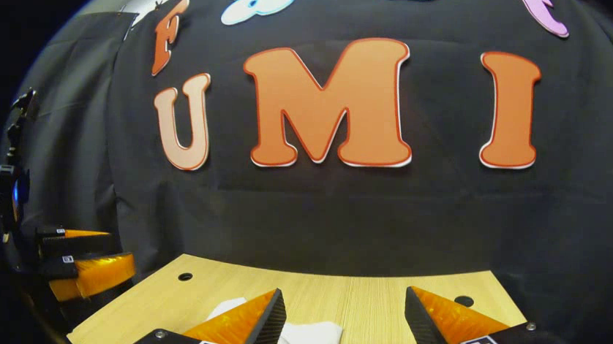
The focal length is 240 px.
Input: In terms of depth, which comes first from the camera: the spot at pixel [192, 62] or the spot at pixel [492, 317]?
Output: The spot at pixel [492, 317]
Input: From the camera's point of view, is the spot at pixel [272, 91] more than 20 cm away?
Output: Yes
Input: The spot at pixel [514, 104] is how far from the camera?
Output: Approximately 31.6 cm
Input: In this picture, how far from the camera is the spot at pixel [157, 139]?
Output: Approximately 66.4 cm
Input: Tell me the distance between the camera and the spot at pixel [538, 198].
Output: Approximately 34.0 cm
